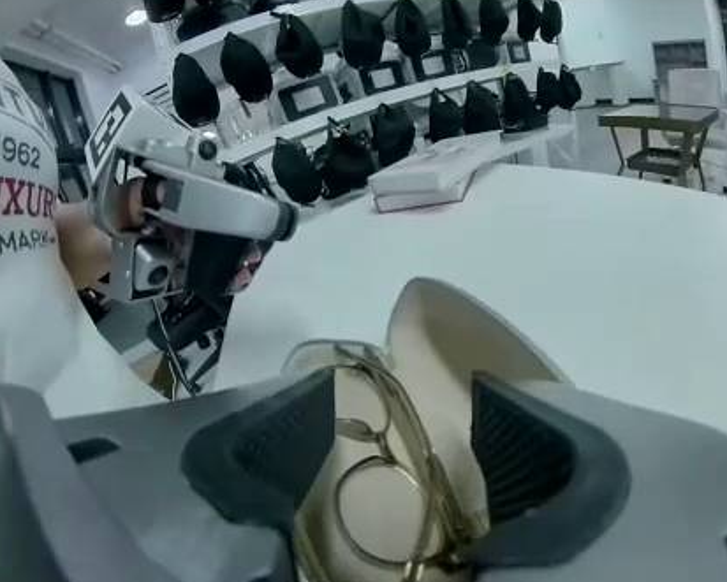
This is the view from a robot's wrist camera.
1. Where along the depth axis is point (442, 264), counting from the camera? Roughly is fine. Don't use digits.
two hundred ninety-two millimetres
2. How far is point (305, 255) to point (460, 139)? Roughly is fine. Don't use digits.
four hundred eighteen millimetres
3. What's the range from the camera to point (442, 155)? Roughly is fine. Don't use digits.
four hundred twenty-two millimetres
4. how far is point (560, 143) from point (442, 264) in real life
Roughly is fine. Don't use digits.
one thousand eight hundred two millimetres
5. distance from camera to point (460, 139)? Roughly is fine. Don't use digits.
five hundred millimetres
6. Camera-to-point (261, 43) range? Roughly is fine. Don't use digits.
seven hundred thirty-four millimetres
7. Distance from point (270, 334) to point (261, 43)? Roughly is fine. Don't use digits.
one thousand one hundred three millimetres
